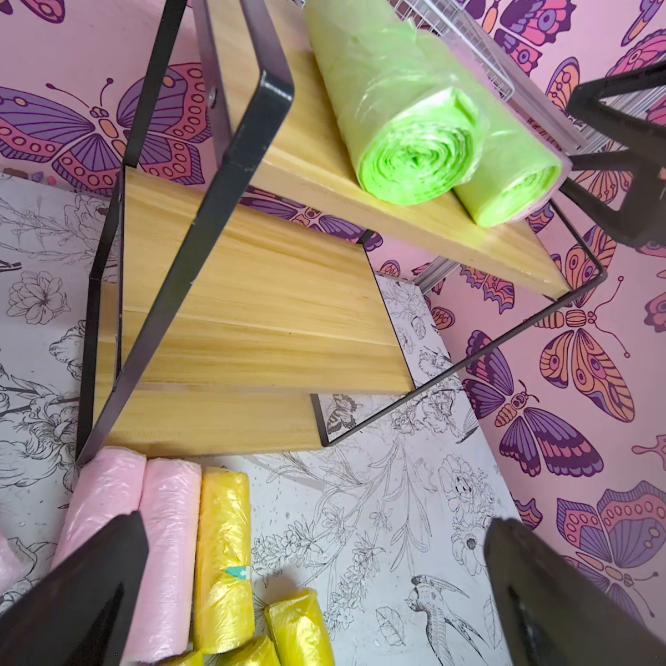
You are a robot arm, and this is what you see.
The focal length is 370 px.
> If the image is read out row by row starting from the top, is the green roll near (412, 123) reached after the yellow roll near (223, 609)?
No
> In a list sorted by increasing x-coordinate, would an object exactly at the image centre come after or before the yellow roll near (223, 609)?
After
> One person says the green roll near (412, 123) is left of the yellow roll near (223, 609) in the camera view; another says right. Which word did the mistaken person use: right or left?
Left
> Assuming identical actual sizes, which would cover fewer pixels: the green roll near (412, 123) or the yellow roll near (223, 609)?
The yellow roll
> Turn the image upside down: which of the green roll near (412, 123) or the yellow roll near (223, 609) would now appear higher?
The yellow roll
